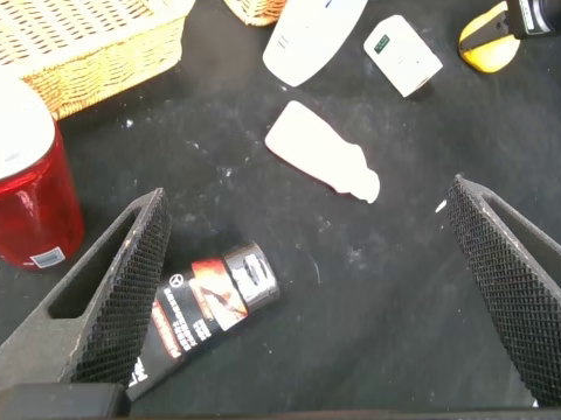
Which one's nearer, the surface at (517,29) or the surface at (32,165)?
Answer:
The surface at (32,165)
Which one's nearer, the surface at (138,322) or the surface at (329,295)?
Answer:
The surface at (138,322)
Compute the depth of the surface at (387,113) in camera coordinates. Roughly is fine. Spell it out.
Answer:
Forty-three centimetres
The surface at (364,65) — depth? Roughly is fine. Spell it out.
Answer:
Forty-four centimetres
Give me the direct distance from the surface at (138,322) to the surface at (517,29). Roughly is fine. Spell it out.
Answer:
Fifty centimetres
